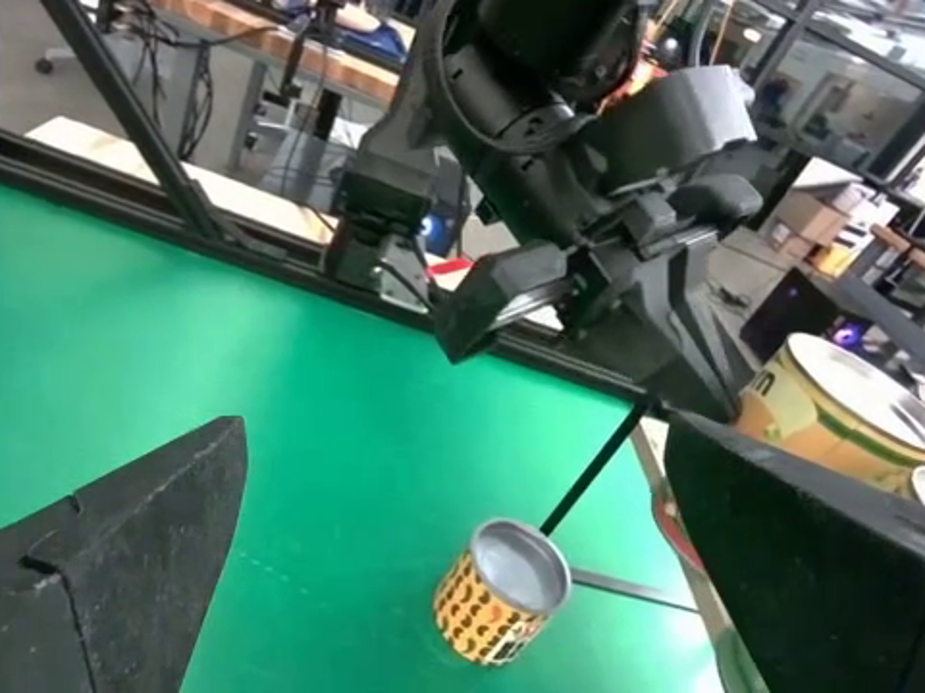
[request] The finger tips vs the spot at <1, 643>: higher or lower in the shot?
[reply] Higher.
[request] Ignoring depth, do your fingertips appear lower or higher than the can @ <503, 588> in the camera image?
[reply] Higher.
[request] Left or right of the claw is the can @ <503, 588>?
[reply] Right.
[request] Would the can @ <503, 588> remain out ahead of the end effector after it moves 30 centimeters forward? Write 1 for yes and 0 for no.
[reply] 0
